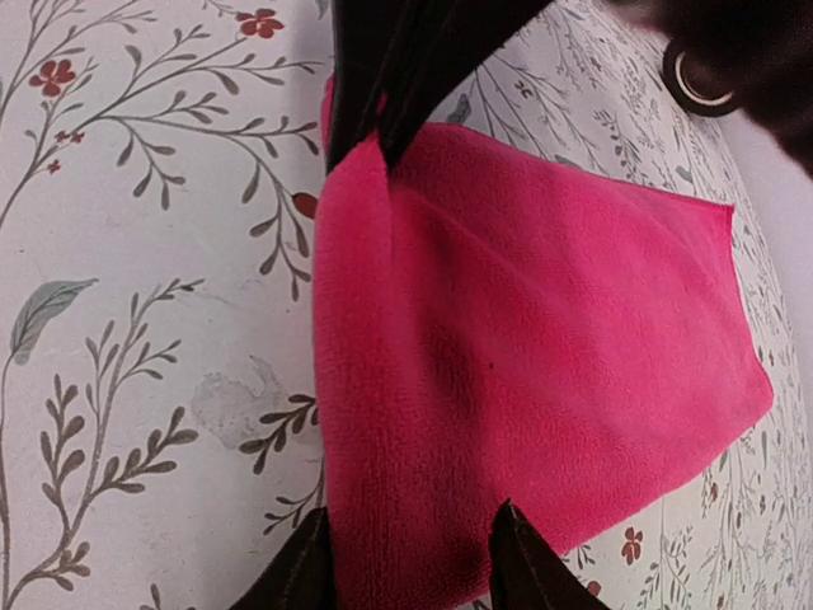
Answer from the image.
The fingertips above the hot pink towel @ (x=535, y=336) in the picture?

no

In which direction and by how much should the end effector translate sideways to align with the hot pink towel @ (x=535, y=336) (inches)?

1.6 inches right

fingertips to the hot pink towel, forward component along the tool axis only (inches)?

approximately 2.3 inches

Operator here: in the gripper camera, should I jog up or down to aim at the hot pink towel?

up

